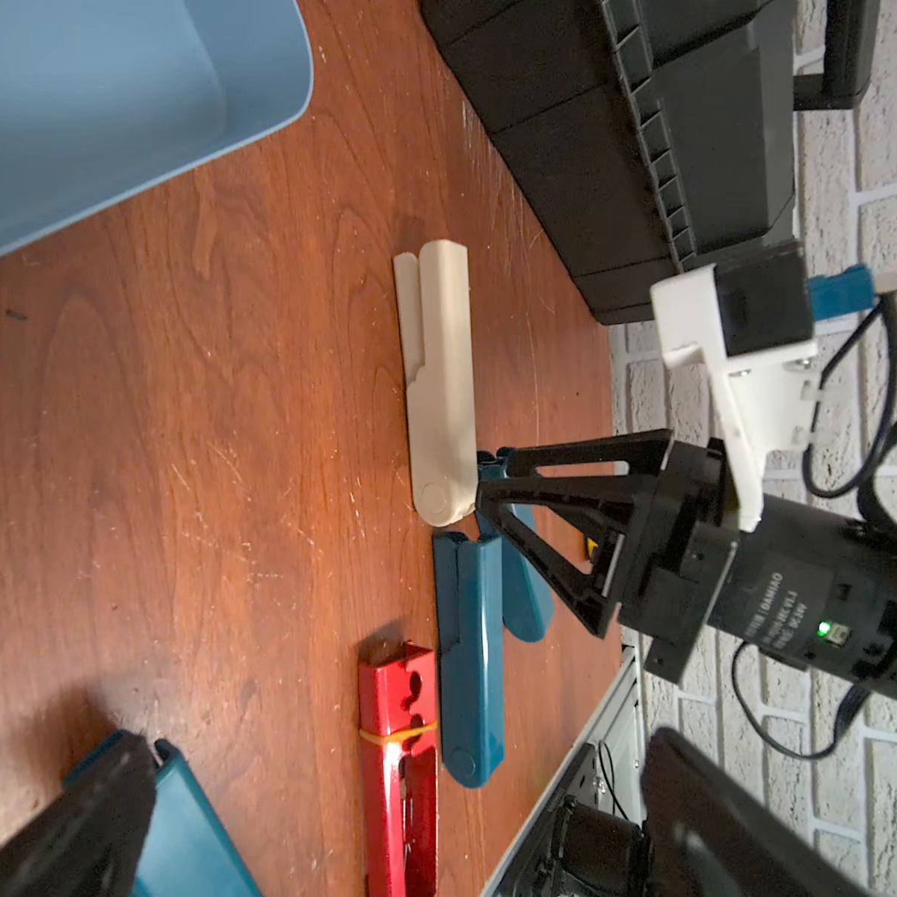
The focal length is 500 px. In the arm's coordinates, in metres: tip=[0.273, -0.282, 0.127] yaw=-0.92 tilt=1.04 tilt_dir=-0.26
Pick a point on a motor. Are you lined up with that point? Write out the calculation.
Motor: at (786, 602)
Where the gripper would land if lowered straight down: (121, 645)
Offset right in the image ≈ 0.151 m
Offset up in the image ≈ 0.009 m
Image right, in the arm's axes = (cos(yaw), sin(yaw)) = (cos(-0.92), sin(-0.92)) = (0.606, -0.796)
Image up, in the arm's axes = (-sin(yaw), cos(yaw)) = (0.796, 0.606)
Move = offset right × image right + offset up × image up = 0.151 × (0.606, -0.796) + 0.009 × (0.796, 0.606) = (0.099, -0.115) m
Goal = tip + move = (0.273, -0.282) + (0.099, -0.115) = (0.372, -0.397) m
Length of the move = √(0.099² + (-0.115)²) = 0.152 m
Lined up (within 0.02 m)? 0.152 ≥ 0.02, so no
